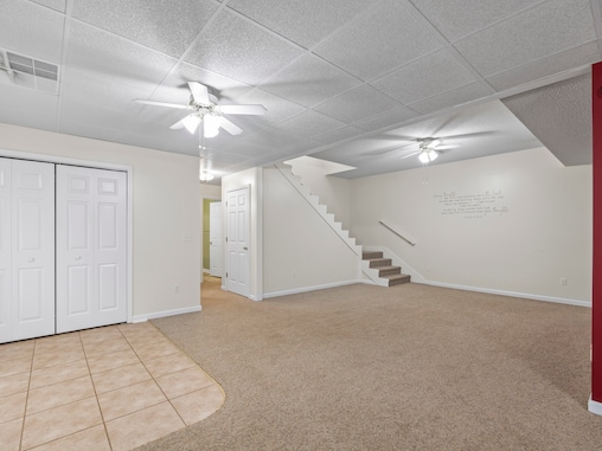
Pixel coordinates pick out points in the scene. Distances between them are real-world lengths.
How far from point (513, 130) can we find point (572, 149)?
2.50 ft

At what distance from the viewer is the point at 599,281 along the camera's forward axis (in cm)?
221

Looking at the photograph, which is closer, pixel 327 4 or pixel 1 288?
pixel 327 4

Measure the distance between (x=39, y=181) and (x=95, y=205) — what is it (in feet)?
2.11

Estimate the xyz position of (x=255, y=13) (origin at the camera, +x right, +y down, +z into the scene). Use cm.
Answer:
(-27, -121, 163)

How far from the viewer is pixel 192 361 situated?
2.82 meters

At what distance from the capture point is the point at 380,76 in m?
2.36

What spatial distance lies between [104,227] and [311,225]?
3.87 m

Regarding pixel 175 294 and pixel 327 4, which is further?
pixel 175 294

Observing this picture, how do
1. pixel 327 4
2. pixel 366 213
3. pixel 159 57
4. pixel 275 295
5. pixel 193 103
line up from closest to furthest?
pixel 327 4 → pixel 159 57 → pixel 193 103 → pixel 275 295 → pixel 366 213

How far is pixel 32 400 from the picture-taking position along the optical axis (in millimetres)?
2071

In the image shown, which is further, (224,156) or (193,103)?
(224,156)

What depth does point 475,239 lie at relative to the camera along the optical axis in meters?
6.25

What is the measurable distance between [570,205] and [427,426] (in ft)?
17.2

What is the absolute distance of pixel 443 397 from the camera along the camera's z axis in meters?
2.32

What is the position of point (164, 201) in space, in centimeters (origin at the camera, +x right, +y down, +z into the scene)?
(-213, -36, 430)

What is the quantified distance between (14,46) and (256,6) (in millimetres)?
1688

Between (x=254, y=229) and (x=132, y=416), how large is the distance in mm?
3686

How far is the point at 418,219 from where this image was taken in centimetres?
708

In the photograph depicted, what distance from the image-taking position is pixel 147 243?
4.15 m

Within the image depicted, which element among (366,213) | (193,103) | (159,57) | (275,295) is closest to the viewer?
(159,57)

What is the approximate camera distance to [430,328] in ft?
12.9

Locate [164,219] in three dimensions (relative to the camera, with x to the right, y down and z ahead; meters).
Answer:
(-2.13, -0.09, 4.31)
